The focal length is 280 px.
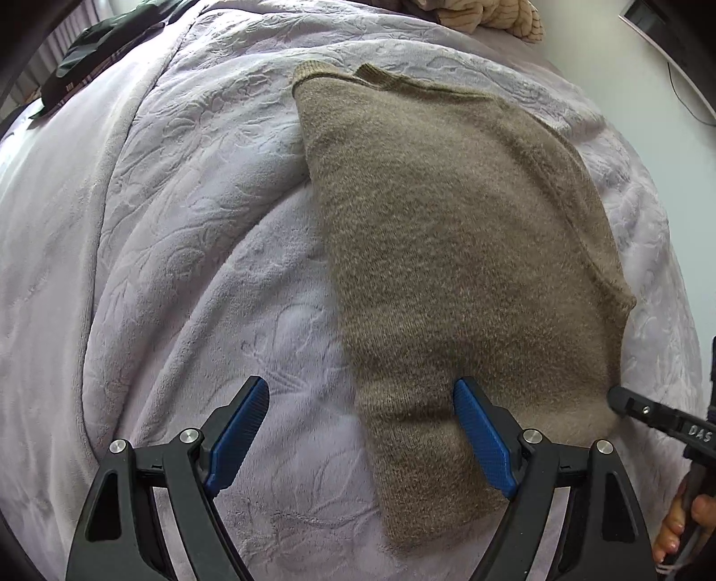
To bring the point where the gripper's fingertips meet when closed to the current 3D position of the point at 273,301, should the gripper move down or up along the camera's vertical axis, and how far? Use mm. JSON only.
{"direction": "up", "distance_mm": 37}

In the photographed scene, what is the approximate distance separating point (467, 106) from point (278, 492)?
0.275m

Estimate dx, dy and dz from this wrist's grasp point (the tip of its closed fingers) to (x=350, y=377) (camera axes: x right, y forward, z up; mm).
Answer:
(-5, 4, -1)

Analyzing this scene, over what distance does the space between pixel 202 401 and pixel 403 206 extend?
13.8cm

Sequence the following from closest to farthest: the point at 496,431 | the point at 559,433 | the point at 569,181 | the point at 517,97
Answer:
the point at 496,431 < the point at 559,433 < the point at 569,181 < the point at 517,97

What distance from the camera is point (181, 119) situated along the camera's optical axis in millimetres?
156

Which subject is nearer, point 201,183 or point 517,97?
point 201,183

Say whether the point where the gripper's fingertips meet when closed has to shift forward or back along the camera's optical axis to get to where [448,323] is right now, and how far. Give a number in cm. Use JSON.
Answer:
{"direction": "back", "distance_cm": 2.2}

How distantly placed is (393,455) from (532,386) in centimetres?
7.2

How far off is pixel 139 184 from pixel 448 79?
27.5cm

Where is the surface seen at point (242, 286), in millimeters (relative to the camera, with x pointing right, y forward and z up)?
(-62, 136, 10)

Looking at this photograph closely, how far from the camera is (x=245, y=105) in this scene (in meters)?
0.158

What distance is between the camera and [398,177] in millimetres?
120

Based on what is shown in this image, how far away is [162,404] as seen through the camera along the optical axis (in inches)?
4.52

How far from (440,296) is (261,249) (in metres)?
0.096

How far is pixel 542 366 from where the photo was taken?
11.1 centimetres

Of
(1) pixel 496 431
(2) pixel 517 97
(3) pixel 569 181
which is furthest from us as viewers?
(2) pixel 517 97

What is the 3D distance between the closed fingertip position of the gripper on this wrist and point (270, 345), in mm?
48

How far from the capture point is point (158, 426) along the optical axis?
0.111 metres

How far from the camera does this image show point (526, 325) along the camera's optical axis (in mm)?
113

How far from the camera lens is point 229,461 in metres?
0.067

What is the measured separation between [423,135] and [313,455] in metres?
0.182

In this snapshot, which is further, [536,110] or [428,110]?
[536,110]

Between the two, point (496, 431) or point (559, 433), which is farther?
point (559, 433)

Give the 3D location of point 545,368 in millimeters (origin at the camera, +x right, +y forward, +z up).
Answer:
(90, 111, -31)

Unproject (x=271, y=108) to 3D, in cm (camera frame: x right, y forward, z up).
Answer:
(-6.7, 16.2, 14.8)

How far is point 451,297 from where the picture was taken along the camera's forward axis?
111 millimetres
